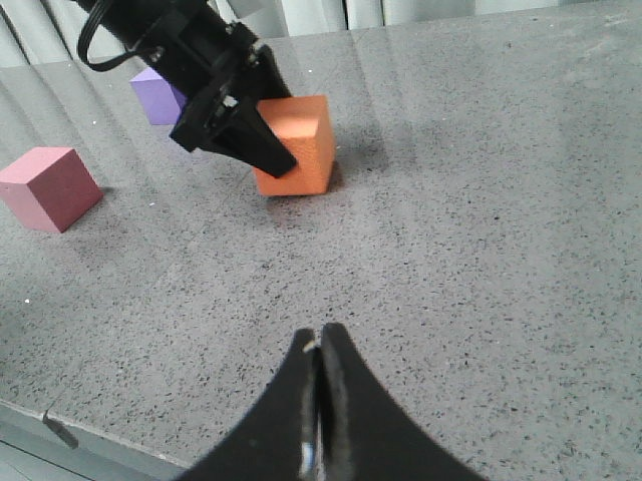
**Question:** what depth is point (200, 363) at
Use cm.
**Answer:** Depth: 30.7 cm.

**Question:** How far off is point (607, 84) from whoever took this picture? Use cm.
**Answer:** Roughly 44.1 cm.

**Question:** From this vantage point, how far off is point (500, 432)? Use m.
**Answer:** Maybe 0.232 m.

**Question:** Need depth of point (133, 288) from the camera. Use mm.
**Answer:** Roughly 380 mm from the viewpoint.

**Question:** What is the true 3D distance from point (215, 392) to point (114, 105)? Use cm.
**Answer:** 54.3 cm or so.

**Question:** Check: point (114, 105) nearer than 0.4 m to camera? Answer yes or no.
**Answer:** no

